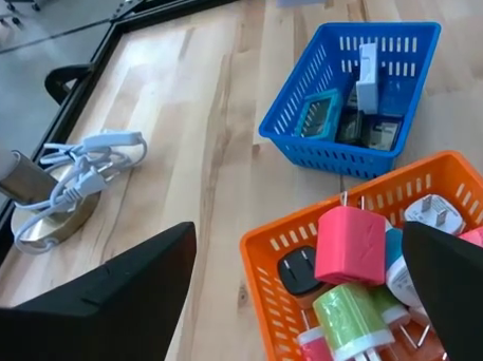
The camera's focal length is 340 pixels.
If someone assumed the pink block located at column 349, row 246 was exactly as large as the blue tray located at column 299, row 144, would they overestimate or underestimate the size of the pink block located at column 349, row 246?

overestimate

If both sat the same distance from one lamp, which of the pink block located at column 349, row 246 or the blue tray located at column 299, row 144 would cast the smaller shadow?

the pink block

